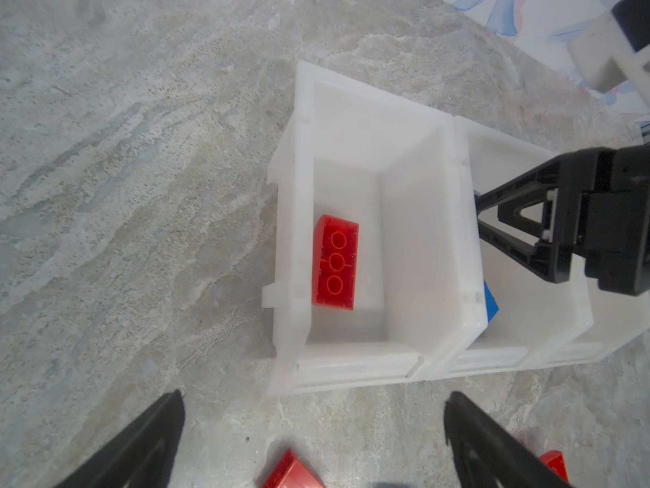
Point (20, 200) is at a depth of 16 cm.
Seen from the camera, point (186, 143) lies at a depth of 20 cm.
Relative to the camera, point (124, 250) sits at a depth of 17 cm.
Between point (186, 143) and point (412, 366), the distance is 22 cm.
Comparing how far point (264, 94) and point (162, 195) are from the camera, the nearer is point (162, 195).
Point (412, 366) is at a depth of 20 cm.
From the viewpoint of this photo, point (107, 205) is 17 cm away.
